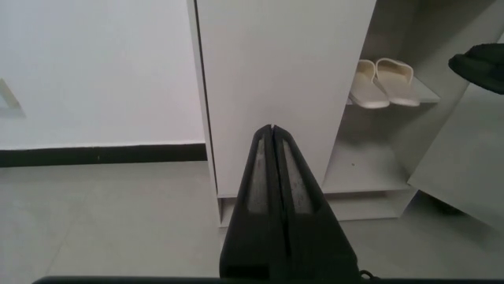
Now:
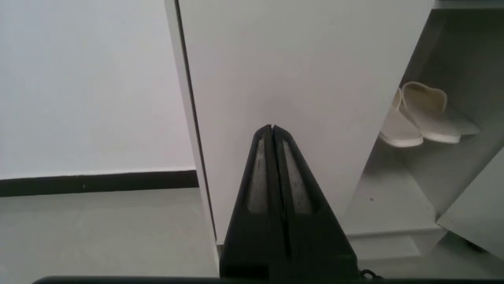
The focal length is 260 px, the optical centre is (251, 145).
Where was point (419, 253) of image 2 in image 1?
[395, 214]
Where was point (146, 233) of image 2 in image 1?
[155, 197]
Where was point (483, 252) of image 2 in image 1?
[452, 213]
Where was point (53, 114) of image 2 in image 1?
[75, 89]
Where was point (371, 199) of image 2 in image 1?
[352, 164]
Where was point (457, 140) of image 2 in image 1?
[417, 104]
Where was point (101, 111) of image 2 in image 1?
[117, 86]
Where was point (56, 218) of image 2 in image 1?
[74, 184]
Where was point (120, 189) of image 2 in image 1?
[130, 161]
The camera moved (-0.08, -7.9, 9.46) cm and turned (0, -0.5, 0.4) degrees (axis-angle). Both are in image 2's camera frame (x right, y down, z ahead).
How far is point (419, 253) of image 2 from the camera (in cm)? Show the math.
In image 1: (395, 214)
Lens distortion: small
Without the rotation = (395, 214) rotated by (0, 0.5, -0.4) degrees = (398, 213)
Parallax in y = 213 - 253 = -40 px
Pixels from centre = 213 - 145 = 68 px
Depth = (focal length * move down - pixels from centre * move ahead) / parallax = (260 * (-7.9) - 68 * 9.46) / (-40) = (-2054 - 643.28) / (-40) = -2697.28 / (-40) = 67.4 cm
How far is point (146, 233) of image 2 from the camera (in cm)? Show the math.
In image 1: (155, 197)
Lens distortion: small
Without the rotation = (155, 197) rotated by (0, 0.5, -0.4) degrees = (158, 197)
Parallax in y = 197 - 233 = -36 px
Pixels from centre = 197 - 145 = 52 px
Depth = (focal length * move down - pixels from centre * move ahead) / parallax = (260 * (-7.9) - 52 * 9.46) / (-36) = (-2054 - 491.92) / (-36) = -2545.92 / (-36) = 70.7 cm
